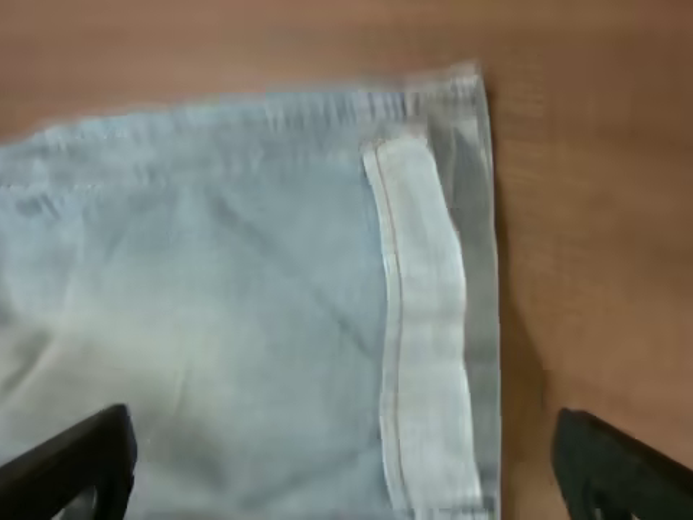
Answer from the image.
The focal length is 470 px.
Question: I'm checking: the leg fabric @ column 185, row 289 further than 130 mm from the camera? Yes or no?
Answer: yes

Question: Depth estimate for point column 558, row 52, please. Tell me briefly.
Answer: Close to 206 mm.

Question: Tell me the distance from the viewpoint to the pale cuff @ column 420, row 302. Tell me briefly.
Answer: The pale cuff @ column 420, row 302 sits about 215 mm away.

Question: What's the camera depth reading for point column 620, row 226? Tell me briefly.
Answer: Somewhere near 187 mm.

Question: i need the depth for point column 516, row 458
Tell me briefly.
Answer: Approximately 190 mm.

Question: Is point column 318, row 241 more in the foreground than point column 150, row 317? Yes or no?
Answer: yes

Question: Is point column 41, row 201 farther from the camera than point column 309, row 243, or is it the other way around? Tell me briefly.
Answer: Point column 41, row 201 is the farther one.

